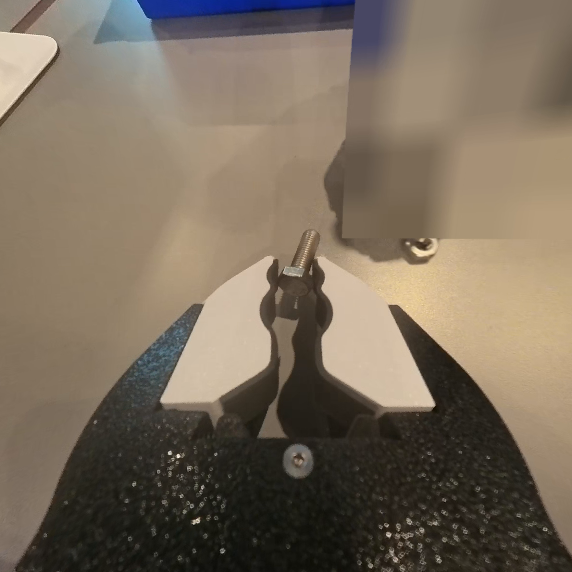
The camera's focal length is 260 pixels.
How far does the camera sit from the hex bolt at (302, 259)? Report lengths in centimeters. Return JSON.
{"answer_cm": 12.9}
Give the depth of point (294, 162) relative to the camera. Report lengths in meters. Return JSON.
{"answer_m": 0.185}
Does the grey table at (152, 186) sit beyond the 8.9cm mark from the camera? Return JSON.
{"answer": true}
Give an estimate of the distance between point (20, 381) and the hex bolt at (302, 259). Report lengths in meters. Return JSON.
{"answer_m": 0.173}
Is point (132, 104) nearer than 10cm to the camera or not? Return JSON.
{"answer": false}
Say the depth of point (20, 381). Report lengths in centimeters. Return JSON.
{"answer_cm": 15.5}
